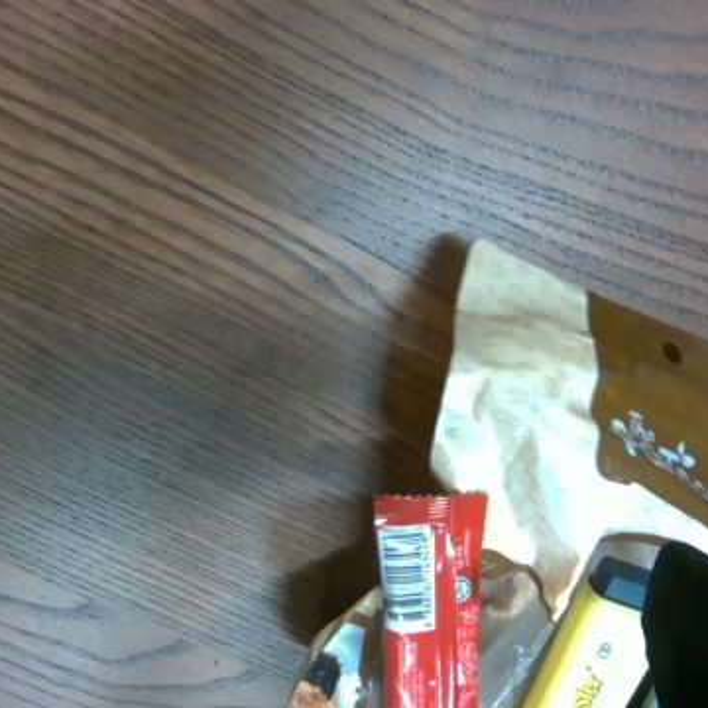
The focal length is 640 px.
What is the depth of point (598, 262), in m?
0.22
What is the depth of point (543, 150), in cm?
21.0
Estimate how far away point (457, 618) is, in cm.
19.3
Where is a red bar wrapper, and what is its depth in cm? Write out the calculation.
Position in the image: (427, 528)
Edges: (386, 600), (478, 600)
Apparent size = 478 - 386 = 92 px
Physical size ≈ 2.9 cm
Depth = focal length × physical size / apparent size = 640 × 2.9 / 92 = 20.2 cm
